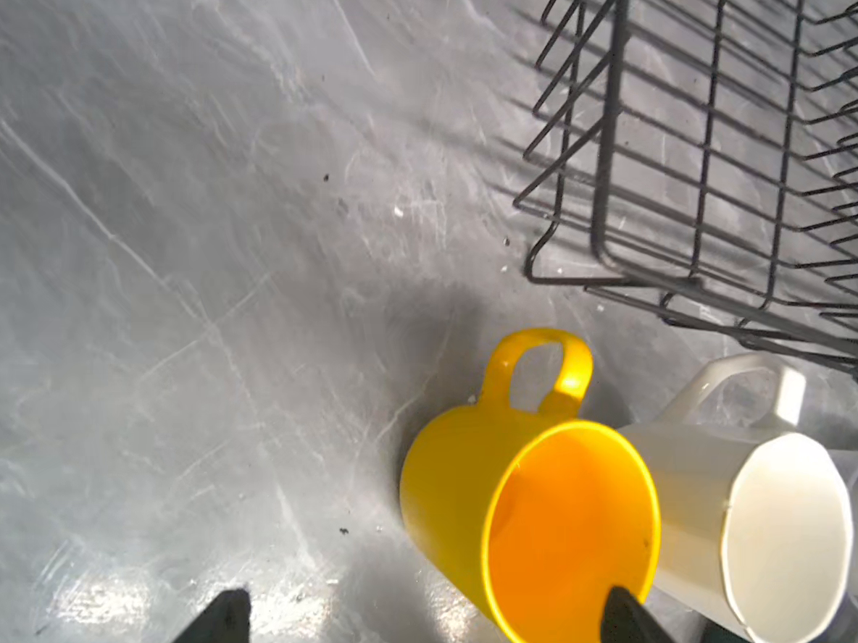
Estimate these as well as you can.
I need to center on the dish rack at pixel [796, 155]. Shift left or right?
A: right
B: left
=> A
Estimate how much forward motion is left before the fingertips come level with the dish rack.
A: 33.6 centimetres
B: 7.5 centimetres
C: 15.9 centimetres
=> A
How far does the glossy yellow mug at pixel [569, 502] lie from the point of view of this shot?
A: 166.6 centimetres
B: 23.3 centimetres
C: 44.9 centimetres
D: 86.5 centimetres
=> B
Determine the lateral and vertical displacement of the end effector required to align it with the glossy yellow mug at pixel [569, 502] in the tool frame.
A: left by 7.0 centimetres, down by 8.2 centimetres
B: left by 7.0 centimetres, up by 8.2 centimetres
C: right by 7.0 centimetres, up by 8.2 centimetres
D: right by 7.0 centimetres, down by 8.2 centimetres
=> D
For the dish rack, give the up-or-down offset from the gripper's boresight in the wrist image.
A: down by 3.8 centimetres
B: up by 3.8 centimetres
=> B
